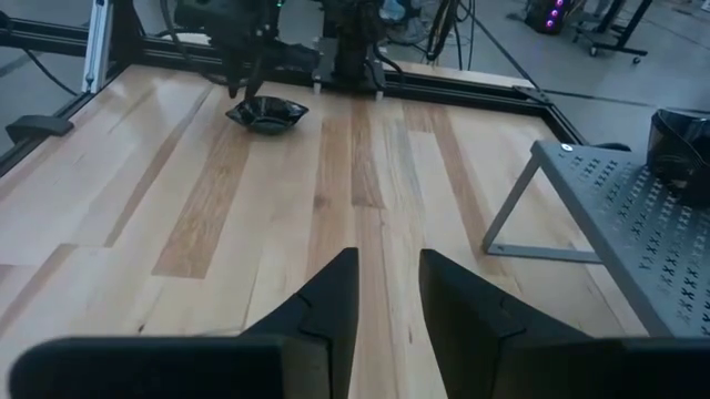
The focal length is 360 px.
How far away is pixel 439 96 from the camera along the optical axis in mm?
657

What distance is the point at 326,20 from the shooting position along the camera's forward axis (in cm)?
59.6

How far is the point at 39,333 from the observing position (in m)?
0.26

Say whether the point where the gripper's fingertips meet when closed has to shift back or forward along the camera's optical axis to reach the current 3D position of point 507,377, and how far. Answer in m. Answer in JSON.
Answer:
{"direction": "back", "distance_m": 0.052}

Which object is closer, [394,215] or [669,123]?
[669,123]

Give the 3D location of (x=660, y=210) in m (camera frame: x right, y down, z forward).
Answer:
(0.222, 0.005, 0.260)

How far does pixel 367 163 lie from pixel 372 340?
0.817ft

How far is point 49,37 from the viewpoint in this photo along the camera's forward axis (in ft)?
1.90

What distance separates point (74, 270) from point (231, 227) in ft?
0.43

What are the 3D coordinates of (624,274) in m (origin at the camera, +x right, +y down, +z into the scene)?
(0.158, 0.042, 0.210)

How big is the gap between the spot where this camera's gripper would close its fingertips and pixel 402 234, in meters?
0.29

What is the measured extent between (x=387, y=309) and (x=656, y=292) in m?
0.19

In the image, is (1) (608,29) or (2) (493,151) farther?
(1) (608,29)

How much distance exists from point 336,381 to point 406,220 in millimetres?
353

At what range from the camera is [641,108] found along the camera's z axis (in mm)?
3456

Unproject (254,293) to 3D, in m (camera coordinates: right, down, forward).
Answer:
(-0.087, 0.078, 0.314)

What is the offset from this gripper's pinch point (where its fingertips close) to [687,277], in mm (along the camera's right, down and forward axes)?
(185, 25, 102)

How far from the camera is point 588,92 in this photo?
3.52 metres

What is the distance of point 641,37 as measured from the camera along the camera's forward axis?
4980mm

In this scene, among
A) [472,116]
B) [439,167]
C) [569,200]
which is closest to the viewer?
[569,200]

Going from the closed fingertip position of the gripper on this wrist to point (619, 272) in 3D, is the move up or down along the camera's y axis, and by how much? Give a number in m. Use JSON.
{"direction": "down", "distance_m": 0.023}

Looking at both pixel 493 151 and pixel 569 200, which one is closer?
pixel 569 200

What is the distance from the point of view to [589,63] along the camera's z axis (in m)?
4.19

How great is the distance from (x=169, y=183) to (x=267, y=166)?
0.11 m

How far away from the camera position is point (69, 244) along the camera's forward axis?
322 millimetres

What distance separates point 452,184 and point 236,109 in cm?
30.9

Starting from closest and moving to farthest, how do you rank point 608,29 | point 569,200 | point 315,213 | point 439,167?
1. point 569,200
2. point 315,213
3. point 439,167
4. point 608,29
